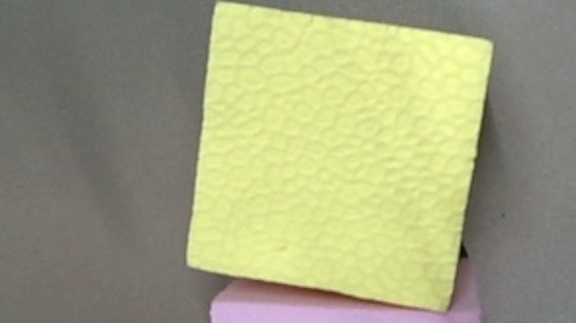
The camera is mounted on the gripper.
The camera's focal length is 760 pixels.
[request] I'm wondering whether the yellow cube is less wide than 1.3 in. True or false?
[reply] false
